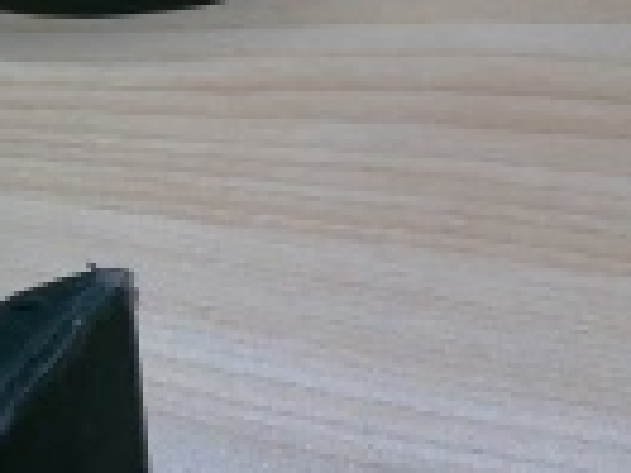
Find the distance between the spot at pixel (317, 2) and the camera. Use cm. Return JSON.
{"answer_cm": 21.3}
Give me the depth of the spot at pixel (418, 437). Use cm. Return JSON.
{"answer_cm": 14.2}
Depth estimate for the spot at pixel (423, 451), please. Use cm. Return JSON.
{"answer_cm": 14.0}
